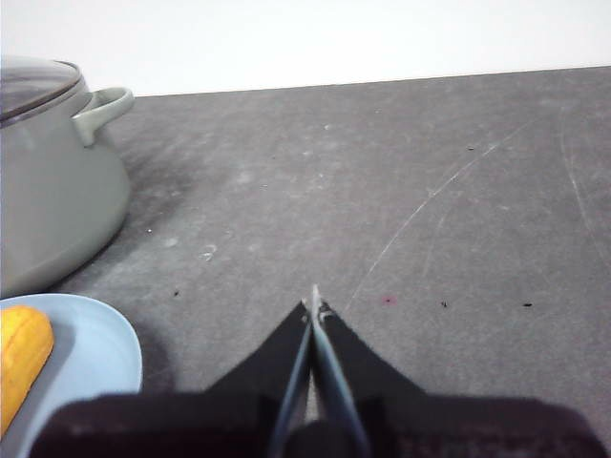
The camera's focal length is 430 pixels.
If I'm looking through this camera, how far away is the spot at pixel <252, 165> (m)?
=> 0.495 m
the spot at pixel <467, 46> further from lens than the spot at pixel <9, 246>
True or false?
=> true
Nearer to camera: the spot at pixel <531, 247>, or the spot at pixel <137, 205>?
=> the spot at pixel <531, 247>
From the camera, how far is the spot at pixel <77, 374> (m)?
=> 0.263 m
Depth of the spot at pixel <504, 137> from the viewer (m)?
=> 0.486 m
